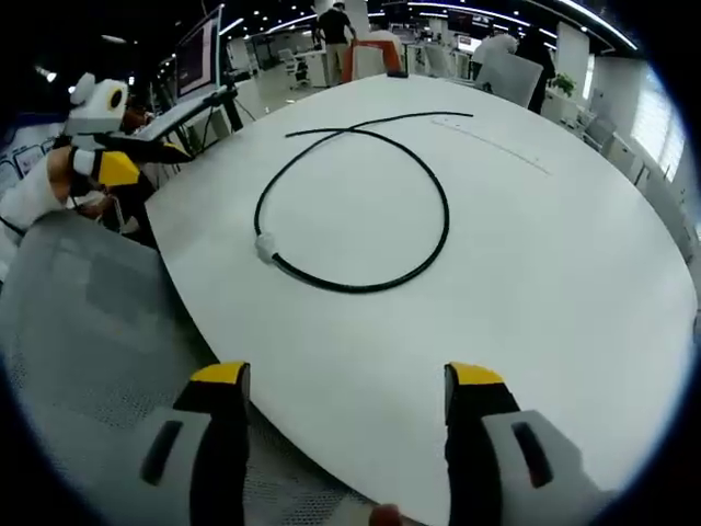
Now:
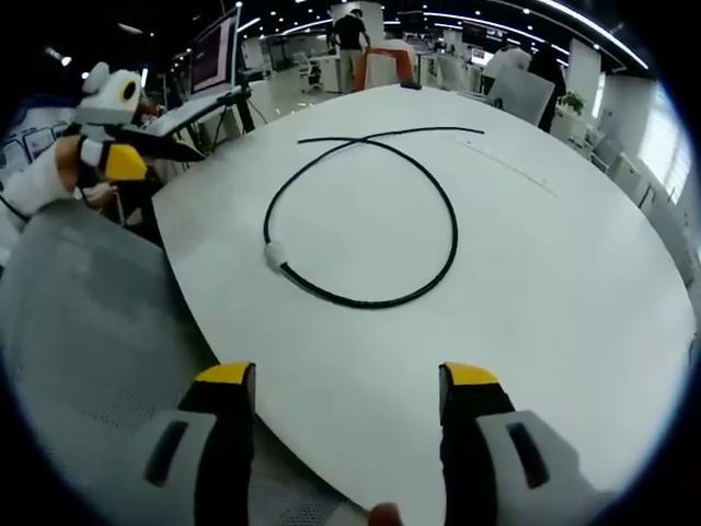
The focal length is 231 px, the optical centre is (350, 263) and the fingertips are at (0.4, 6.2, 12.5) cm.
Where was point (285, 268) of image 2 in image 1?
[277, 258]
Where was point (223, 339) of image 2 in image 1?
[220, 334]
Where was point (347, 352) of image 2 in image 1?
[341, 338]
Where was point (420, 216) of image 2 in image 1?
[410, 200]
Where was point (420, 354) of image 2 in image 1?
[414, 339]
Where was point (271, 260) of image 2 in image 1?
[262, 251]
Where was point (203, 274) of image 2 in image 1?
[197, 271]
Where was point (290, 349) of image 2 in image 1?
[284, 338]
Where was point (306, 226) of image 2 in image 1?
[296, 216]
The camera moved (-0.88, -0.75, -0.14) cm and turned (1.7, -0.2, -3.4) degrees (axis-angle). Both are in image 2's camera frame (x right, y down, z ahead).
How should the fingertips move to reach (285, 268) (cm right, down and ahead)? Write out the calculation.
Match in image 1: (277, 258)
Lens distortion: small
Without the rotation = (277, 258) rotated by (-1.7, 0.2, 3.4) degrees = (278, 261)
Shift in x = 278 - 285 = -7 px, too small to triangulate
Depth by eye: about 24.0 cm
Right of the camera = (x - centre x) * depth / focal length = (285 - 350) * 24.0 / 231 = -6.8 cm
Down from the camera = (y - centre y) * depth / focal length = (268 - 263) * 24.0 / 231 = 0.5 cm
Offset = (right, down, depth) - fingertips = (-6.8, 0.5, 24.0) - (0.4, 6.2, 12.5) = (-7.2, -5.7, 11.5) cm
Is that point where the fingertips would close? no
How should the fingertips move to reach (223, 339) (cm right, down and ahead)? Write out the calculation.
Match in image 1: (220, 334)
Lens distortion: too large to triangulate
Depth by eye: about 20.4 cm
Right of the camera: about -13.0 cm
Down from the camera: about 7.8 cm
Offset = (right, down, depth) - fingertips = (-13.0, 7.8, 20.4) - (0.4, 6.2, 12.5) = (-13.4, 1.6, 7.9) cm
Is that point where the fingertips would close? no
